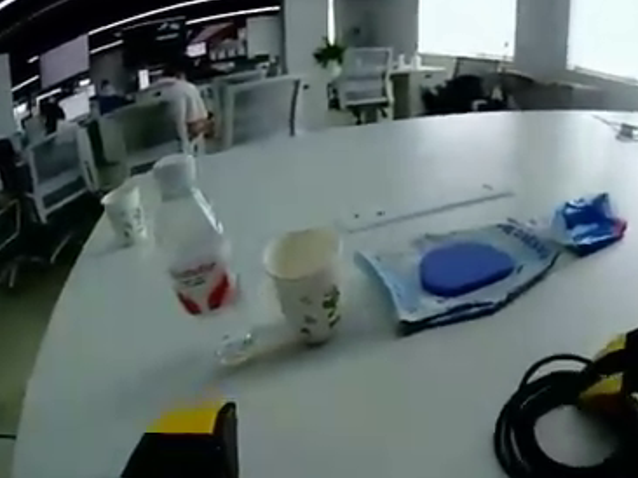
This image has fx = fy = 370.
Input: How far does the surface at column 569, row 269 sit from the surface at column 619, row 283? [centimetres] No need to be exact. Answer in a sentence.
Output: The Euclidean distance from the surface at column 619, row 283 to the surface at column 569, row 269 measures 6 cm.
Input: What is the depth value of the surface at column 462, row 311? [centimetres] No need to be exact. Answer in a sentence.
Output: Relative to the camera, the surface at column 462, row 311 sits at a depth of 31 cm.
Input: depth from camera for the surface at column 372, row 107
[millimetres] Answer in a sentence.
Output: The camera sees the surface at column 372, row 107 at a depth of 3221 mm.
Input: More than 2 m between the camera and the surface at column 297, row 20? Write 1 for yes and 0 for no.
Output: 1
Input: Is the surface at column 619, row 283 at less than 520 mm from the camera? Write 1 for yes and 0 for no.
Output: 1
